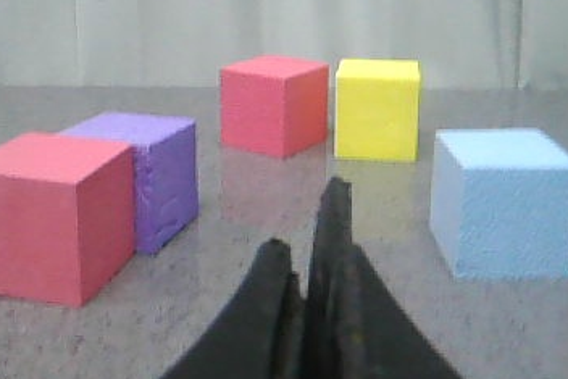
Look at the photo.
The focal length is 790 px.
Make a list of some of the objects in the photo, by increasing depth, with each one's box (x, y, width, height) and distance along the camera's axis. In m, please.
purple cube: [63, 113, 135, 142], 0.425 m
yellow cube: [334, 58, 87, 103], 0.567 m
pink cube: [221, 56, 108, 102], 0.575 m

